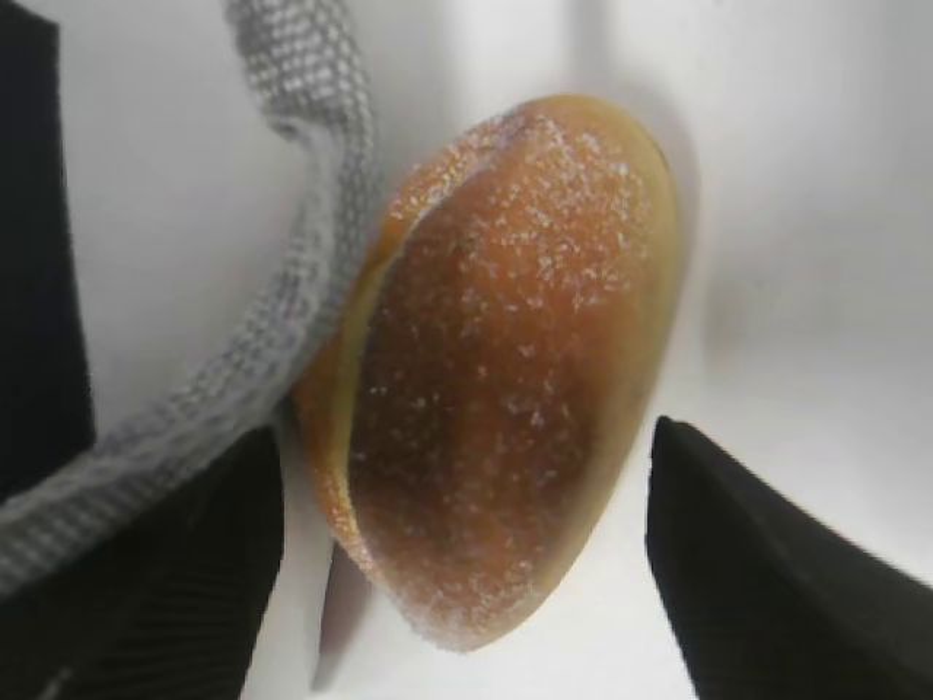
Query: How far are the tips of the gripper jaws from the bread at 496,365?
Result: Approximately 2.3 centimetres
